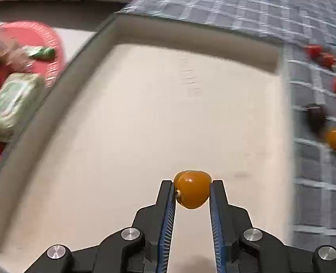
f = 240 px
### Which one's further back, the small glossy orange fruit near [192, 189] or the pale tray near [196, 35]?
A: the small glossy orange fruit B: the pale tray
B

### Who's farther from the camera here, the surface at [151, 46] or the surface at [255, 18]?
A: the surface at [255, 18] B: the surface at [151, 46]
A

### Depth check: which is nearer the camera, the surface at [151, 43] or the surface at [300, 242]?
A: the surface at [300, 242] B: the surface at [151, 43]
A

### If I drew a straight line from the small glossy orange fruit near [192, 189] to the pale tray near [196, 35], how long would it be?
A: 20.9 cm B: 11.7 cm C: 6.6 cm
A

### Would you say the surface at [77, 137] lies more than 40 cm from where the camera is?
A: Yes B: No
B

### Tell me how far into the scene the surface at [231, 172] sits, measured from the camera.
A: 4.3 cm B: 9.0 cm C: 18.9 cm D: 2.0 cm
C

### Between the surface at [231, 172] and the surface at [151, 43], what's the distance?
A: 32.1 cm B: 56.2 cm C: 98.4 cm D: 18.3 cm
D

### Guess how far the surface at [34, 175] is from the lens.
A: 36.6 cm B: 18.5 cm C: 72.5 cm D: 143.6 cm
B

